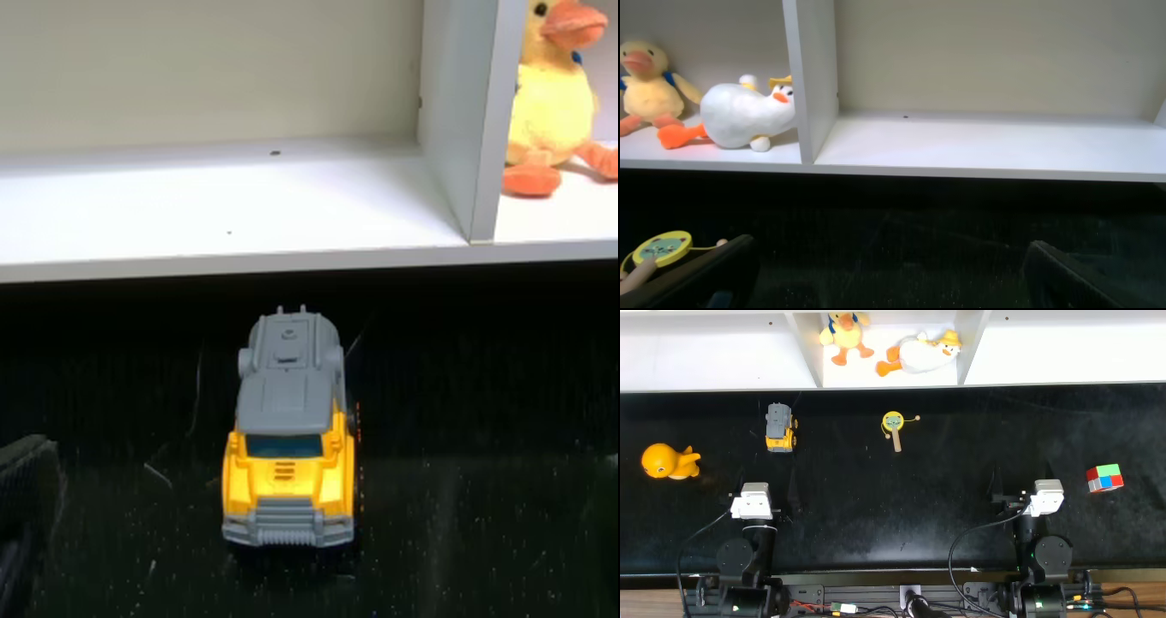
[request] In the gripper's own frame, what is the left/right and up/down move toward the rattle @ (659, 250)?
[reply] 0.247m left, 0.151m down
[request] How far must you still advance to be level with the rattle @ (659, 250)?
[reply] 0.133m
